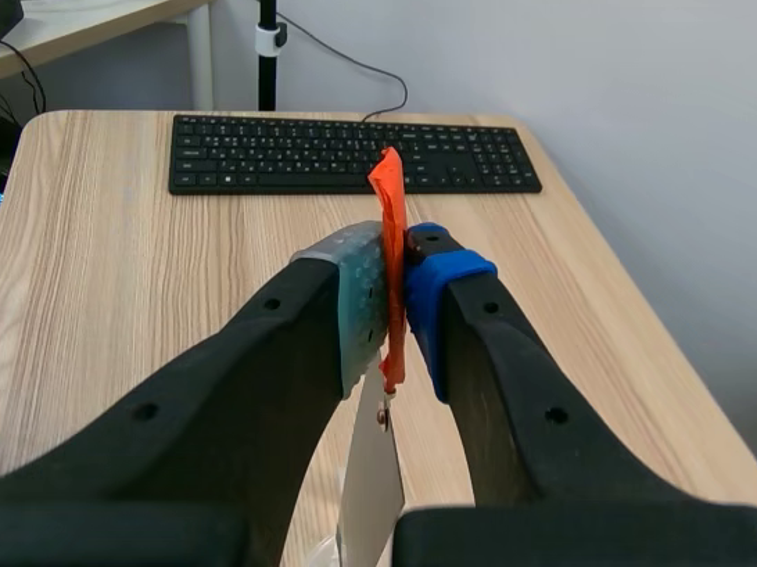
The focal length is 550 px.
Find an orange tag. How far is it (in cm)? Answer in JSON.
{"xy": [394, 277], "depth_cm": 12.3}
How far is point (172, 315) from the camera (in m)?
0.437
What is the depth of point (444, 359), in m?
0.106
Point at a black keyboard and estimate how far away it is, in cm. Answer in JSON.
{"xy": [352, 151], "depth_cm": 61.3}
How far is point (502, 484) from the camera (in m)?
0.070
